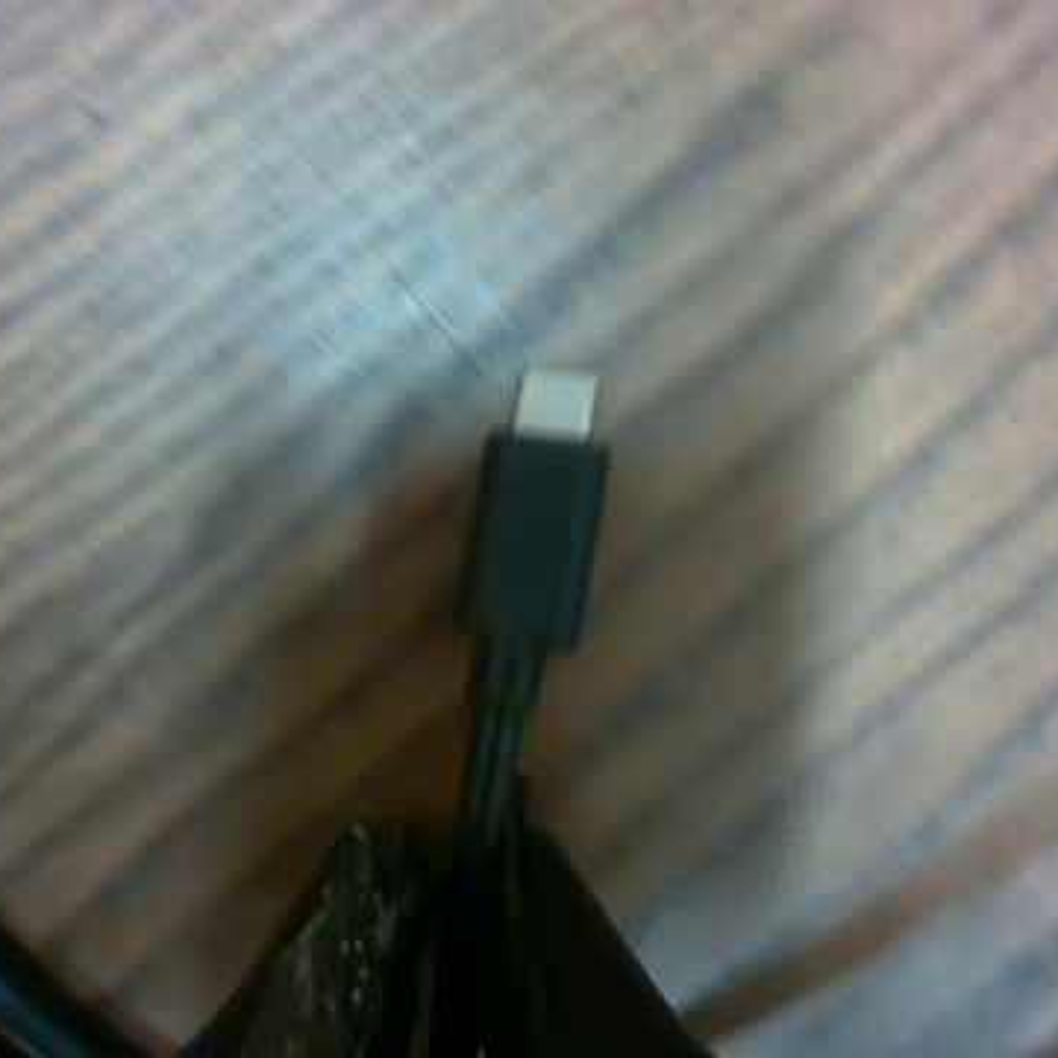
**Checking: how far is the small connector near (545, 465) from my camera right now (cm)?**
9 cm

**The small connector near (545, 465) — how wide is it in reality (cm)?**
1 cm

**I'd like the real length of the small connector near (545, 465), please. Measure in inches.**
1 in

